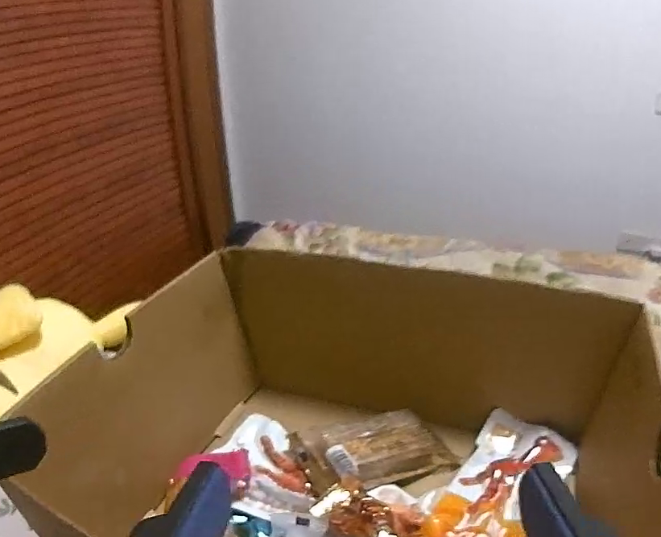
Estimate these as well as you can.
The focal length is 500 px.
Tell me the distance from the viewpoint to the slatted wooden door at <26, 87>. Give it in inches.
30.5 inches.
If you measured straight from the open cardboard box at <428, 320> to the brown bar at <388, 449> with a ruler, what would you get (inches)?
3.5 inches.
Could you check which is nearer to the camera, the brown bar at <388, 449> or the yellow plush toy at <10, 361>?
The brown bar.
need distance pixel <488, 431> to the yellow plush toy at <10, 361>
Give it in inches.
25.2 inches.
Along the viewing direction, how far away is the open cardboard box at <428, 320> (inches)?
12.8 inches.
